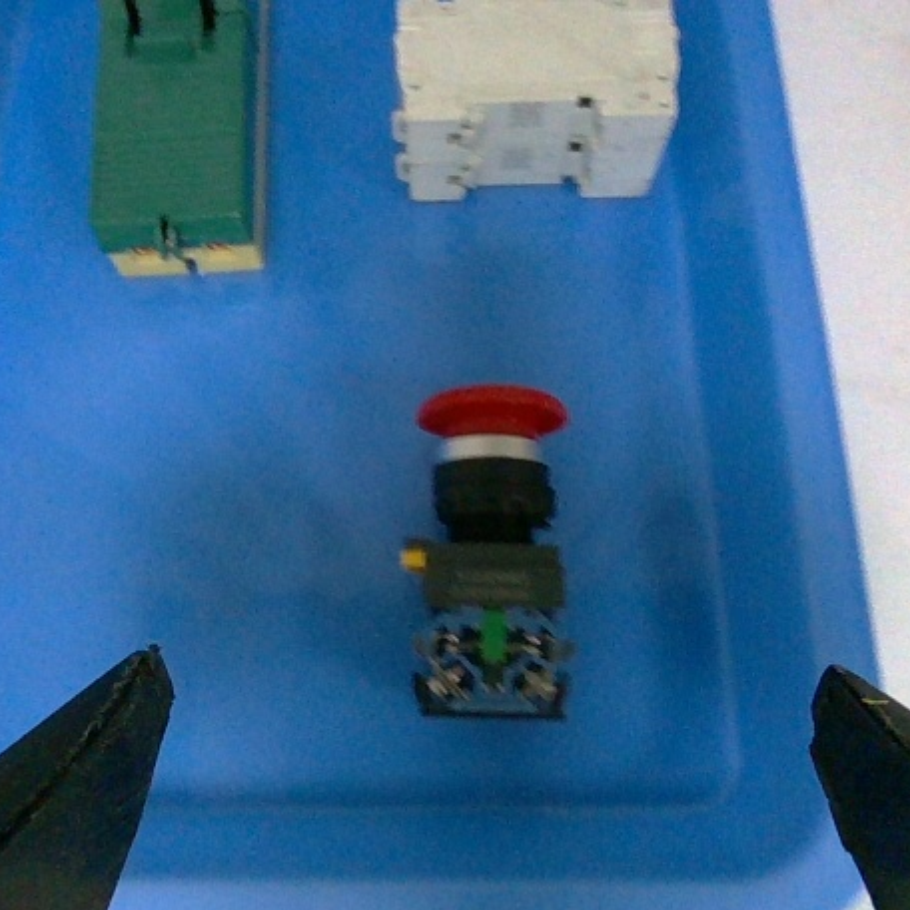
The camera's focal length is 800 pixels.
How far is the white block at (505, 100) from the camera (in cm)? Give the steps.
Actual span ≈ 7.1 cm
Edge pixels: (402, 100), (675, 100)
Apparent span = 675 - 402 = 273 px
Distance from the camera = focal length · actual span / apparent span = 800 · 7.1 / 273 = 20.8 cm
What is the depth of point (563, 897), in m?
0.161
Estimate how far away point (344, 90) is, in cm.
25.2
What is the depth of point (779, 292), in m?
0.198
